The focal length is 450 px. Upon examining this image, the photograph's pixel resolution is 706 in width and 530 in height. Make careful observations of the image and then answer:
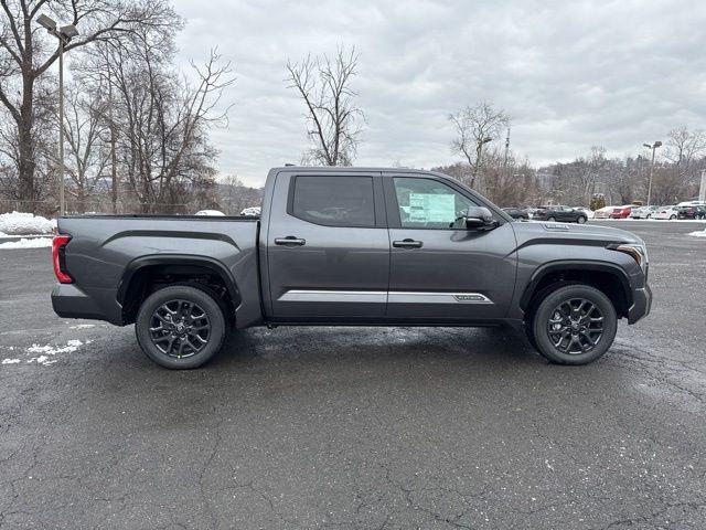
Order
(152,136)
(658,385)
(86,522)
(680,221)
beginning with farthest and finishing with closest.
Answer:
(680,221)
(152,136)
(658,385)
(86,522)

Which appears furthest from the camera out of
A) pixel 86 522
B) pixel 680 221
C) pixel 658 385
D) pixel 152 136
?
pixel 680 221

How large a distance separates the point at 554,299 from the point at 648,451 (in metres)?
1.62

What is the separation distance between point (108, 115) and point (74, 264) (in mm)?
33258

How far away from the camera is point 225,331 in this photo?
14.0ft

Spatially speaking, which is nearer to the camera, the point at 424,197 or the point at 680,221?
the point at 424,197

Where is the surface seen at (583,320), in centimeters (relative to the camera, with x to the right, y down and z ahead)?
(225, 55, 438)

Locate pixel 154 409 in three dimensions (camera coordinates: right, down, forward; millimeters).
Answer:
(-1553, 1129, 3508)

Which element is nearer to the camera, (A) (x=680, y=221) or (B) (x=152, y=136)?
(B) (x=152, y=136)

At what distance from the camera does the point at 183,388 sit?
3893 millimetres

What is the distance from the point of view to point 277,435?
3.12 m

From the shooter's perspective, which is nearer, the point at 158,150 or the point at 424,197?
the point at 424,197

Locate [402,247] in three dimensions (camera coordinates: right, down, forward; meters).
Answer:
(0.45, -0.16, 4.14)

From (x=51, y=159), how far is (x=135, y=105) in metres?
7.15

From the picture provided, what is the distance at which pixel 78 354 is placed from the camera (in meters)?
4.74

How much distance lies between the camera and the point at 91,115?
113ft

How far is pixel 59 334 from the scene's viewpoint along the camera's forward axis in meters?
5.50

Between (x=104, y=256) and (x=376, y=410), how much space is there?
2.77m

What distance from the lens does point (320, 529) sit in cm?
224

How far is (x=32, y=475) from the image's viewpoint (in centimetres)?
266

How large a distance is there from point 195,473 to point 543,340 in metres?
3.29

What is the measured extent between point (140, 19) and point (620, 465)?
3441 cm

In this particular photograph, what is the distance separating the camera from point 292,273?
4.14m
